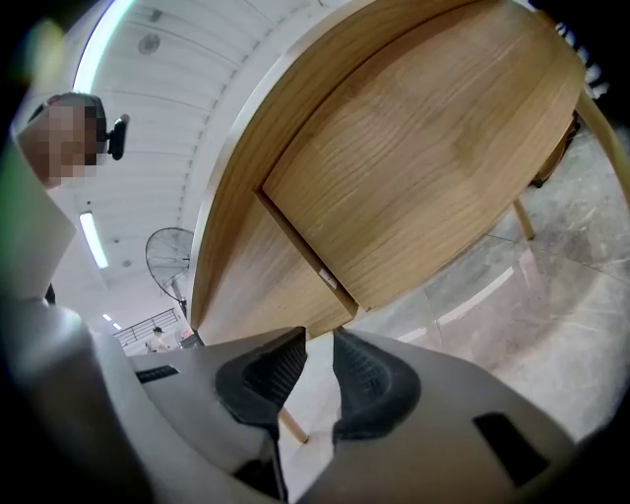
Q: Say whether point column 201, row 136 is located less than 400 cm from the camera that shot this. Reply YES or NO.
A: YES
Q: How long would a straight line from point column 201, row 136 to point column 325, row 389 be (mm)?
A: ~3238 mm
